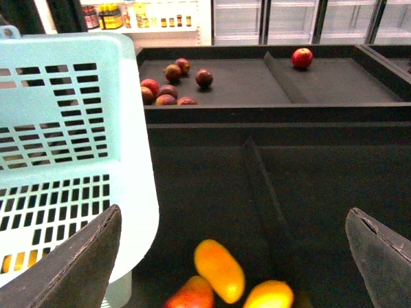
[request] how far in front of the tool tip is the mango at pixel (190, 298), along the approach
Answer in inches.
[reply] around 7.0 inches
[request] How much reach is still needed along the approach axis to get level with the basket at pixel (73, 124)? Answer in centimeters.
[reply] around 26.5 centimeters
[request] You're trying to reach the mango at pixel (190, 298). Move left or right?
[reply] left
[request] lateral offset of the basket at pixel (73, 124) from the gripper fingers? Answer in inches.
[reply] 7.7 inches left
